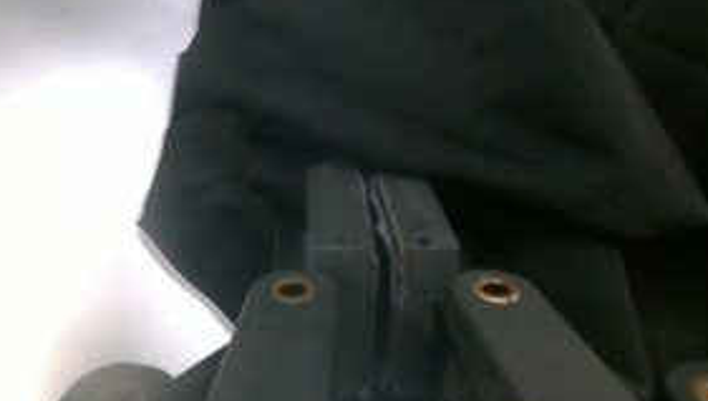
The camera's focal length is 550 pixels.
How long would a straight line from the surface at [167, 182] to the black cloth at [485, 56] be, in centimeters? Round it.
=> Estimated: 7 cm.
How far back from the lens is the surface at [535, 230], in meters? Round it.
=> The camera is 0.10 m from the surface at [535, 230].
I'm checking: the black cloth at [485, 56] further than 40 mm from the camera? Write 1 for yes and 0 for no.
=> 1
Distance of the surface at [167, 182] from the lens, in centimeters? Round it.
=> It's roughly 11 cm from the lens.
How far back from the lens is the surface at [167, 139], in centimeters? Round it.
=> It's 12 cm away.
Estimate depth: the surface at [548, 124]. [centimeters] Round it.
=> Roughly 10 cm from the viewpoint.
